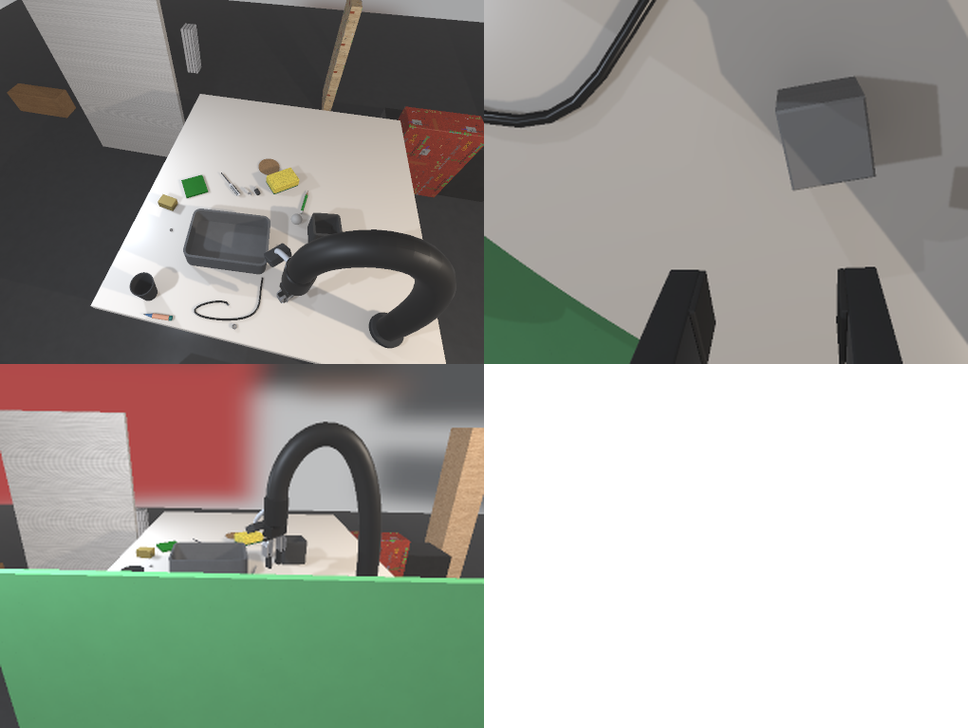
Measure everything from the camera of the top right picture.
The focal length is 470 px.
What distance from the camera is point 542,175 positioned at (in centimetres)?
21.0

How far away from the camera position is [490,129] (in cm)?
20.3

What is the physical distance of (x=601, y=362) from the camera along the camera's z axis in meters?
0.49

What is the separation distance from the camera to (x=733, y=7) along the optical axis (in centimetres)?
16.8

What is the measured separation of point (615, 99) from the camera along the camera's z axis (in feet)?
0.62

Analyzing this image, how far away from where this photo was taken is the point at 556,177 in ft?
0.69

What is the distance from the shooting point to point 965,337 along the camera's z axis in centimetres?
22.4

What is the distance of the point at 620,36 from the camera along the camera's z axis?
172 millimetres

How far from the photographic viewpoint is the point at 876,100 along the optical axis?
0.18 meters
